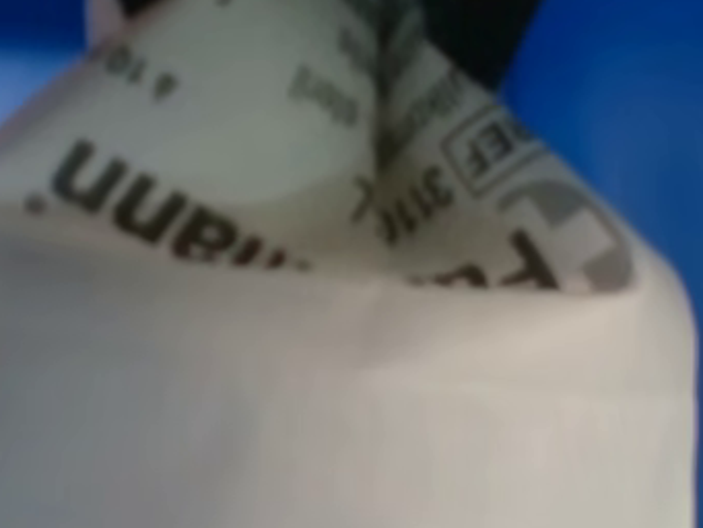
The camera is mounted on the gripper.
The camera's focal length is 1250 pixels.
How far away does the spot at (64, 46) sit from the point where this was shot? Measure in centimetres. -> About 27.1 centimetres.
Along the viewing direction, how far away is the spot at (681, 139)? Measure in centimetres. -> About 19.7 centimetres.
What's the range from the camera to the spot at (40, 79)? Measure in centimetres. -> About 26.9 centimetres.
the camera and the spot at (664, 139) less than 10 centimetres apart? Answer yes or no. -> No.
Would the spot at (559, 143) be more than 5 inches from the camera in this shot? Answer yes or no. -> Yes.
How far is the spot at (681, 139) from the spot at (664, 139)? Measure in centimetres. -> About 0.6 centimetres.
